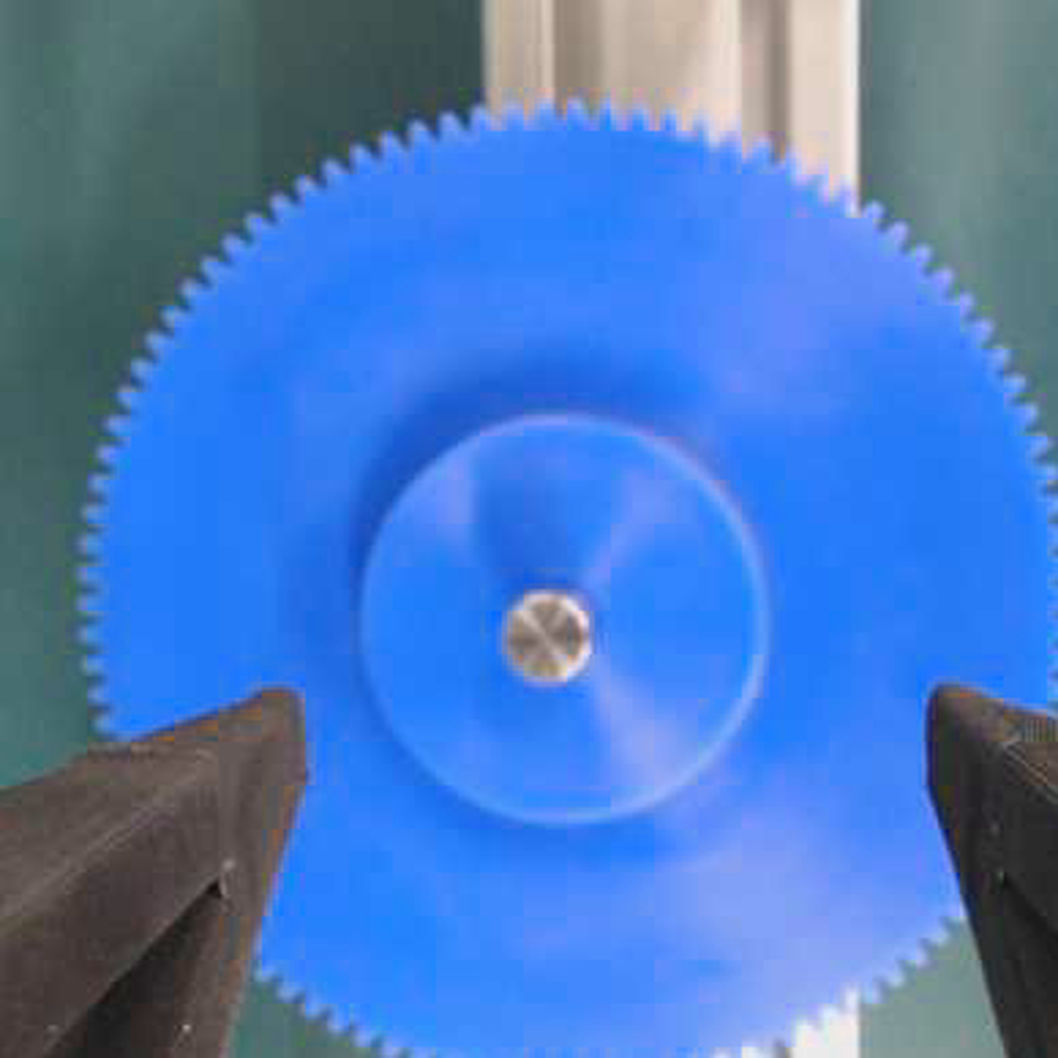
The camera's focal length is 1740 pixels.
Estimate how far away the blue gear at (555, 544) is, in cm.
26.1
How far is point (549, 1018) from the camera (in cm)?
26.7
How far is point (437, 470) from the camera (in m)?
0.251
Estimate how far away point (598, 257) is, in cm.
25.3
